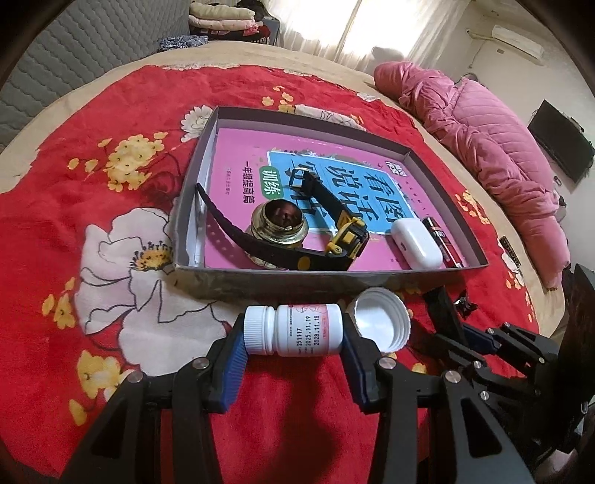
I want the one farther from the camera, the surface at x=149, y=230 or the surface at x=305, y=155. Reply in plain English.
I'd go with the surface at x=305, y=155.

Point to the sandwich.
I can't answer that: there isn't a sandwich in the photo.

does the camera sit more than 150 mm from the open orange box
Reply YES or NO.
The camera can't see the open orange box from here.

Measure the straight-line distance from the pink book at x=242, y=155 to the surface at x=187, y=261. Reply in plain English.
I'd say 145 mm.

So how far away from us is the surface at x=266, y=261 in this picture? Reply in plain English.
Roughly 148 mm.

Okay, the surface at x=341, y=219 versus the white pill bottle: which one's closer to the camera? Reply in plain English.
The white pill bottle is in front.

